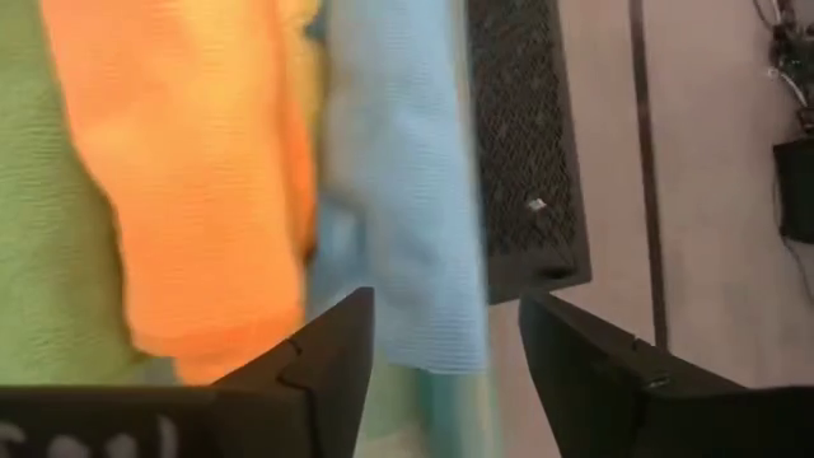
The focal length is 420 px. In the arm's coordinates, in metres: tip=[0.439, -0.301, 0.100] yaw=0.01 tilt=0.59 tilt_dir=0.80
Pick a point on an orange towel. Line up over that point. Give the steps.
Orange towel: pixel (191, 166)
Going straight down, the gripper lands at: (370, 284)
Offset right in the image ≈ -0.063 m
Offset up in the image ≈ 0.040 m
Image right, in the arm's axes = (cos(yaw), sin(yaw)) = (cos(0.01), sin(0.01)) = (1.000, 0.010)
Image up, in the arm's axes = (-sin(yaw), cos(yaw)) = (-0.010, 1.000)
Move = offset right × image right + offset up × image up = -0.063 × (1.000, 0.010) + 0.040 × (-0.010, 1.000) = (-0.063, 0.039) m
New position = tip + move = (0.439, -0.301) + (-0.063, 0.039) = (0.376, -0.262) m
Distance to move = √((-0.063)² + 0.039²) = 0.074 m
Lined up before moving (within 0.02 m)? 0.074 ≥ 0.02, so no
